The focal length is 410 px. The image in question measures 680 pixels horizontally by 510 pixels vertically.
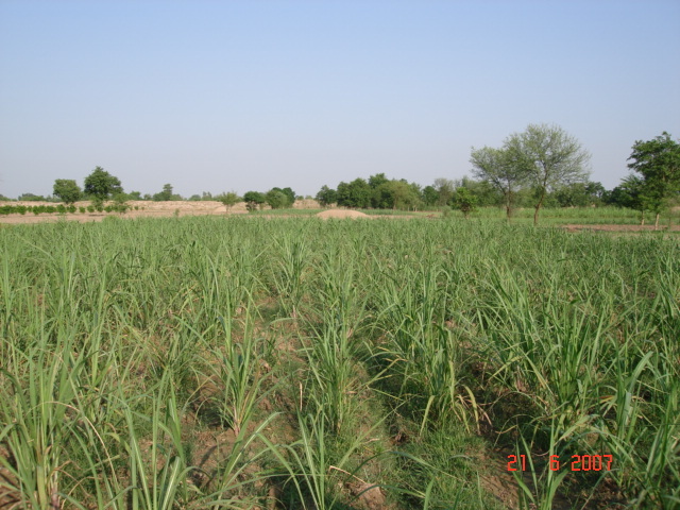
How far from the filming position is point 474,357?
282cm

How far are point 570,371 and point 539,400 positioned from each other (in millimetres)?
361

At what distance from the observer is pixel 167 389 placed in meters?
2.33

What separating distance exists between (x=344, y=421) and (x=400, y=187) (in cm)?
5941

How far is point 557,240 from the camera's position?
7.24 m

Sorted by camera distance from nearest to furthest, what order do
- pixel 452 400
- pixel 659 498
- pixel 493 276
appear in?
pixel 659 498, pixel 452 400, pixel 493 276

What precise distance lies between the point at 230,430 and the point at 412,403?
1071 mm

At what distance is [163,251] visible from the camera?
4.48 m

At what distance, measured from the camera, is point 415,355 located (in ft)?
8.85

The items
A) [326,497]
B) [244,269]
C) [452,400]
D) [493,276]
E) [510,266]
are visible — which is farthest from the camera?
[510,266]

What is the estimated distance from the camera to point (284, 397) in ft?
8.41

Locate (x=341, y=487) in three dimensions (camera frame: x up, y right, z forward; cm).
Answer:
(-102, 1, 179)

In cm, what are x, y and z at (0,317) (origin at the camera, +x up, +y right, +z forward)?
(-40, -221, 265)

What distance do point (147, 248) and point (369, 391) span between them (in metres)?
3.18

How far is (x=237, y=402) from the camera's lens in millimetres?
2115

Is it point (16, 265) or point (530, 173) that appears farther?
point (530, 173)

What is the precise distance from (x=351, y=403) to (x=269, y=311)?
2.00 meters

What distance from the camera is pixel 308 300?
14.2 feet

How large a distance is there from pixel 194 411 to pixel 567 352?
209 centimetres

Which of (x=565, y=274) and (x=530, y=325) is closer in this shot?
(x=530, y=325)

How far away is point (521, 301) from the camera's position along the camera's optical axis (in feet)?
8.13

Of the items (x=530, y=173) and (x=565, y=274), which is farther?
(x=530, y=173)

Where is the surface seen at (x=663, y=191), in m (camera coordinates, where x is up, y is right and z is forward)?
(2.89, 14.81, 18.61)
